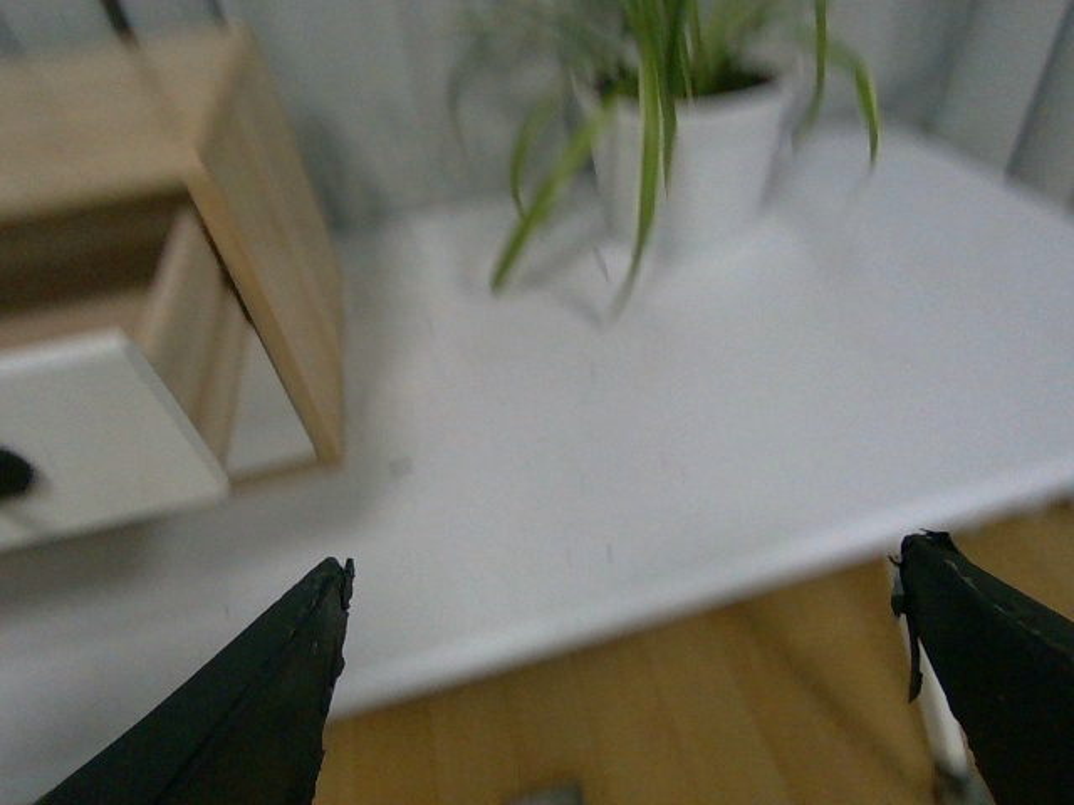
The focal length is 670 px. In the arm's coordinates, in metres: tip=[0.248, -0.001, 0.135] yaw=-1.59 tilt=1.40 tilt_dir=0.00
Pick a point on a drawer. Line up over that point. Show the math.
Drawer: at (88, 353)
Where the gripper would land: below the image
Error right in the image ≈ -0.148 m
Error up in the image ≈ 0.102 m
Image right, in the arm's axes = (cos(yaw), sin(yaw)) = (cos(-1.59), sin(-1.59)) = (-0.019, -1.000)
Image up, in the arm's axes = (-sin(yaw), cos(yaw)) = (1.000, -0.019)
Move = error right × image right + error up × image up = -0.148 × (-0.019, -1.000) + 0.102 × (1.000, -0.019) = (0.105, 0.146) m
Goal = tip + move = (0.248, -0.001) + (0.105, 0.146) = (0.353, 0.145) m
Length of the move = √(0.105² + 0.146²) = 0.180 m
Already lined up (within 0.02 m)? 0.180 ≥ 0.02, so no
